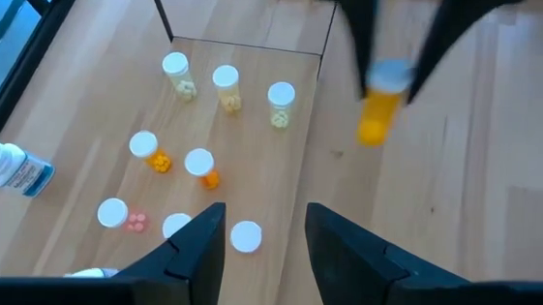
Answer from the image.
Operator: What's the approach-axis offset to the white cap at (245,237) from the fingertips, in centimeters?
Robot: 13.5 centimeters
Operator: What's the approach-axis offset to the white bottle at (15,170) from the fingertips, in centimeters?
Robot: 24.9 centimeters
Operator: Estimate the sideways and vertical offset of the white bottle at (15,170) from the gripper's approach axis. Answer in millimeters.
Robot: left 275 millimeters and down 75 millimeters
